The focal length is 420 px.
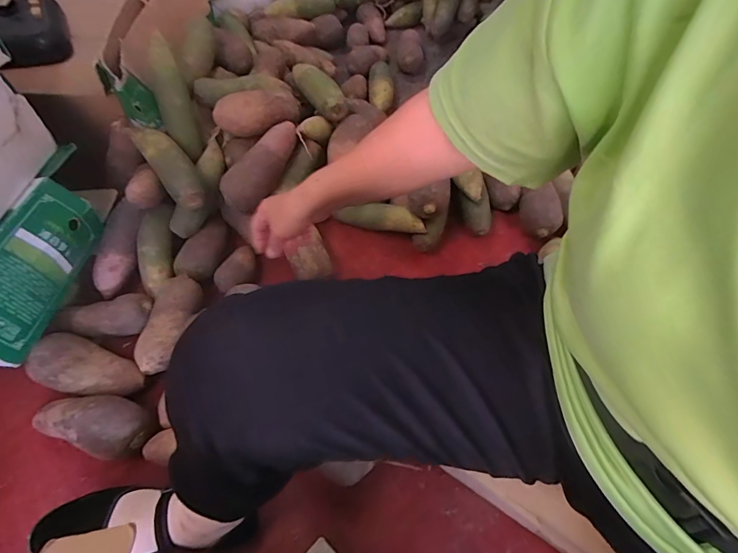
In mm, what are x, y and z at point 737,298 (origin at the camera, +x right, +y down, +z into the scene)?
(156, 9, 176)

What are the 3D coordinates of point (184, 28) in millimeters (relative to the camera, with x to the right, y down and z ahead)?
(-408, -549, 918)

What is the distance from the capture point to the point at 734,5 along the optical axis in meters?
0.156

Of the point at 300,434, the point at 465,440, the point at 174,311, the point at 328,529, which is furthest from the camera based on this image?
the point at 174,311

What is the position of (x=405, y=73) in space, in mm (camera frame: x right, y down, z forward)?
(93, -522, 1069)

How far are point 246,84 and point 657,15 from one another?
0.753m

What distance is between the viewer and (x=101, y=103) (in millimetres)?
809

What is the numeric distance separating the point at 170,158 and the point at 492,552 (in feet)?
2.507

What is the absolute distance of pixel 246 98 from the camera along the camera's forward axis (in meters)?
0.737

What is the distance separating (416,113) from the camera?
1.249 ft

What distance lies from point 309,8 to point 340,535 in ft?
3.911

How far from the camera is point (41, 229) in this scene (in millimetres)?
629

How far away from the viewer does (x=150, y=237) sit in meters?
0.727

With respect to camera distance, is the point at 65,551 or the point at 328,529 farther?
the point at 328,529

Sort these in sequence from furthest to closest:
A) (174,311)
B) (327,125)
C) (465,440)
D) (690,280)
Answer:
1. (327,125)
2. (174,311)
3. (465,440)
4. (690,280)

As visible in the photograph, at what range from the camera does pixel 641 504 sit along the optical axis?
0.868 feet

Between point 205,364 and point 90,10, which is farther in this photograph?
point 90,10

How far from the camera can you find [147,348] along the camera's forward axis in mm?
644

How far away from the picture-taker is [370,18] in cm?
114.1

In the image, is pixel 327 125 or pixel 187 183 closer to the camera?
pixel 187 183

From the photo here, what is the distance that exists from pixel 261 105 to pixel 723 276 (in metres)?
0.728

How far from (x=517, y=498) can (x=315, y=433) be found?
278 millimetres

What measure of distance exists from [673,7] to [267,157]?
0.612 metres
